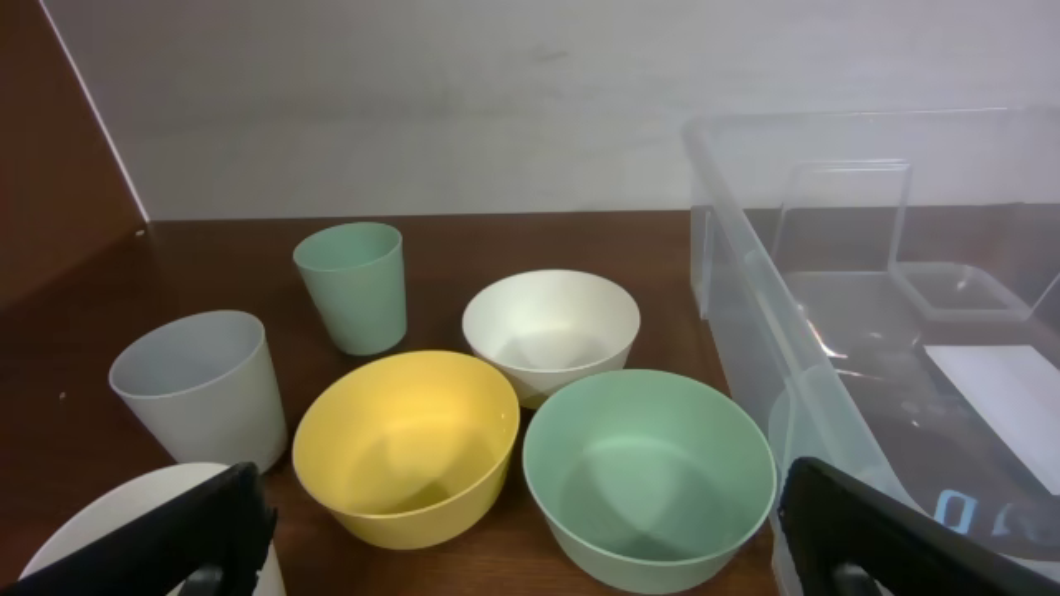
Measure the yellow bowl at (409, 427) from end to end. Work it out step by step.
Actual size: about 10.6 cm
Endpoints: (342, 521), (484, 364)
Size in pixels = sqrt((484 - 342)^2 + (521 - 364)^2) = 212 px
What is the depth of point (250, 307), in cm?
48.6
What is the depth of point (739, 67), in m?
0.532
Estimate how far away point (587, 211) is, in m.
0.628
